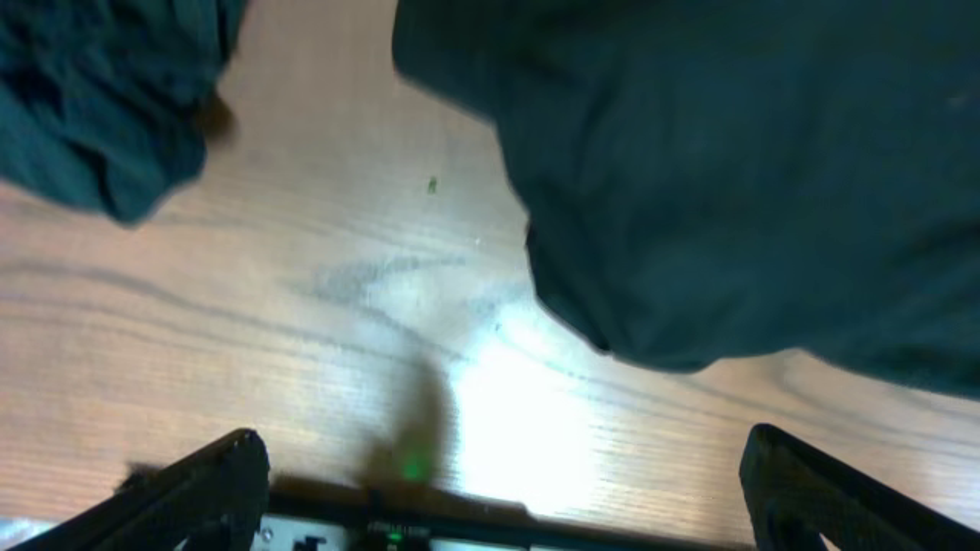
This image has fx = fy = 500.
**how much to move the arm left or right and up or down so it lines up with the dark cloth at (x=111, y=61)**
Needs 18.4 cm to the left and 6.1 cm up to point at the dark cloth at (x=111, y=61).

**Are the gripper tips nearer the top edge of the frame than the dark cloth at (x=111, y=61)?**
No.

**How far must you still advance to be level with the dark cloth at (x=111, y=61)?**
18.6 cm along the approach axis.

